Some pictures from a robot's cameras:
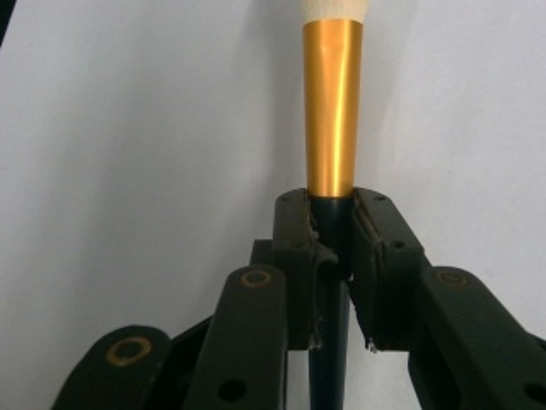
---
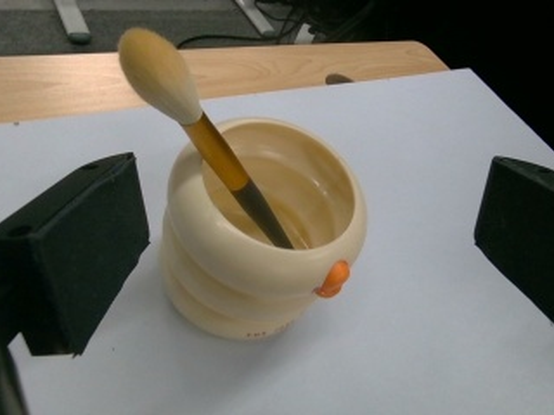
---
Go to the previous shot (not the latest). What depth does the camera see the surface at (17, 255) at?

0.135 metres

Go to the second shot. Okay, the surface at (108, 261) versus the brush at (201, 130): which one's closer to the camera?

the surface at (108, 261)

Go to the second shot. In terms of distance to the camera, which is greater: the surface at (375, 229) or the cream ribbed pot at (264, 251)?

the surface at (375, 229)

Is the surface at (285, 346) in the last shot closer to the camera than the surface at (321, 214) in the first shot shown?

nope

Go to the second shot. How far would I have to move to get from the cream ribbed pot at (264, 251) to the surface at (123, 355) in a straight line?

0.111 metres

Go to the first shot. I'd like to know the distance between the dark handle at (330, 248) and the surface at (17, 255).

0.113 metres

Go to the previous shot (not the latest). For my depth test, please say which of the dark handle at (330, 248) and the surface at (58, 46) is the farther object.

the surface at (58, 46)

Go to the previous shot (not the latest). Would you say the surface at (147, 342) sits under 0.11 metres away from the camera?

yep

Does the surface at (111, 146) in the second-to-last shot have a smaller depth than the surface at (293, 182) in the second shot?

yep

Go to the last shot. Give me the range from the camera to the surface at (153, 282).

0.236 metres

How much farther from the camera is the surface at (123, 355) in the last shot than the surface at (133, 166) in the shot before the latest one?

0.074 metres

